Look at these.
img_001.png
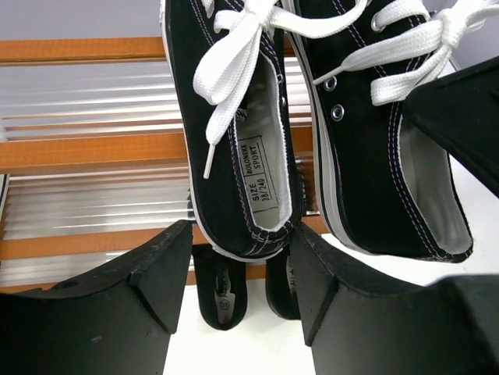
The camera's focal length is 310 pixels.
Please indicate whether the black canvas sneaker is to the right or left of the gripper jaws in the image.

right

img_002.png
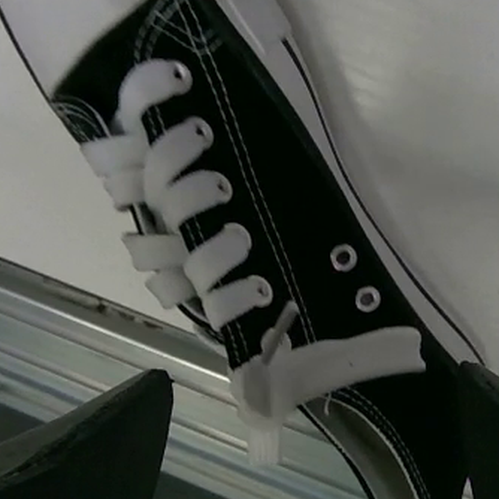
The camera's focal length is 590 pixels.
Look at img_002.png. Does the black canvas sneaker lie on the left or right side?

left

